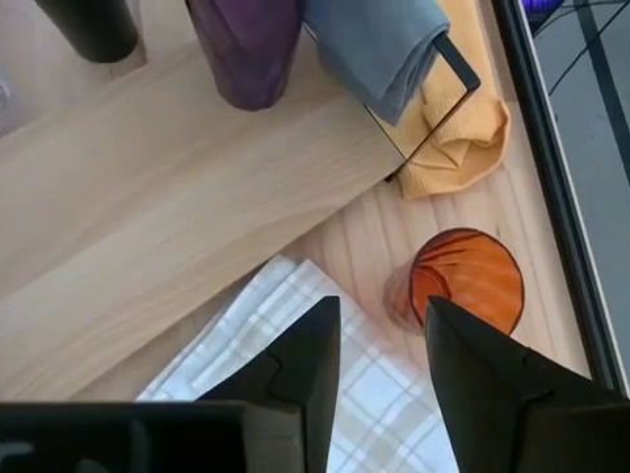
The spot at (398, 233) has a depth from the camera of 0.419 meters.
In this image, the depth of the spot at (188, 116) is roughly 0.373 meters.
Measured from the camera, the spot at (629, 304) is 1.332 meters away.
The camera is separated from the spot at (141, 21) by 0.431 meters.
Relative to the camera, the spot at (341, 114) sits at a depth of 0.389 meters.
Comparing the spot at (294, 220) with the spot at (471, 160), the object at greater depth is the spot at (471, 160).
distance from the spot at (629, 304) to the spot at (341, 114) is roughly 1.434 meters
